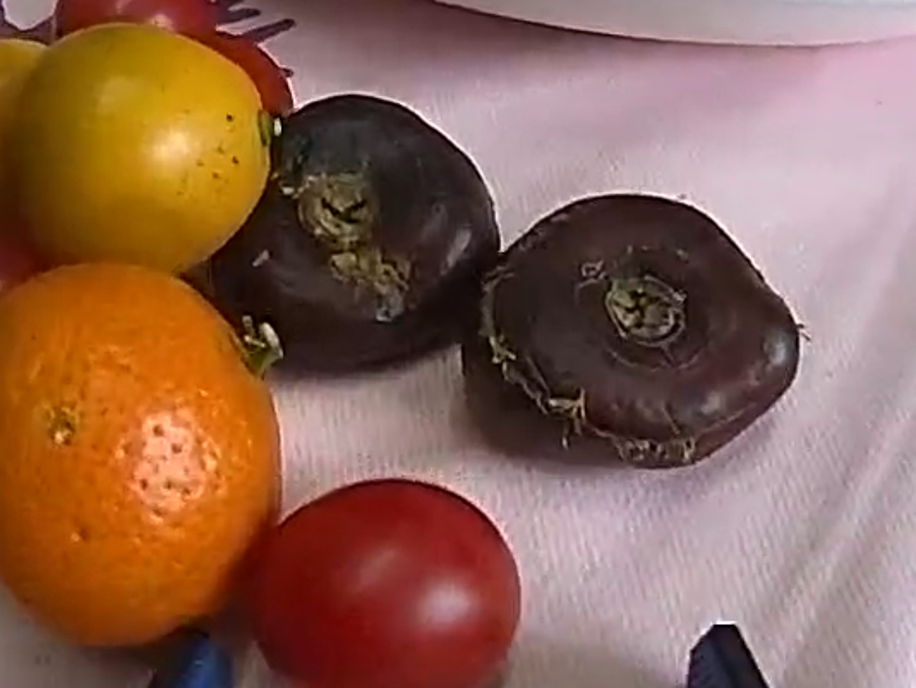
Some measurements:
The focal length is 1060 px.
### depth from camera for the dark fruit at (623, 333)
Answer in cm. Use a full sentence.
The dark fruit at (623, 333) has a depth from the camera of 13.9 cm.

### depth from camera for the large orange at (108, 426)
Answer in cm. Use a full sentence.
The large orange at (108, 426) has a depth from the camera of 10.5 cm.

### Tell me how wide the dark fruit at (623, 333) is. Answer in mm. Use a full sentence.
Measured across, the dark fruit at (623, 333) comes to 44 mm.

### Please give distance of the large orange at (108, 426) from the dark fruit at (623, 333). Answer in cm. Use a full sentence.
The Euclidean distance from the large orange at (108, 426) to the dark fruit at (623, 333) measures 6.8 cm.

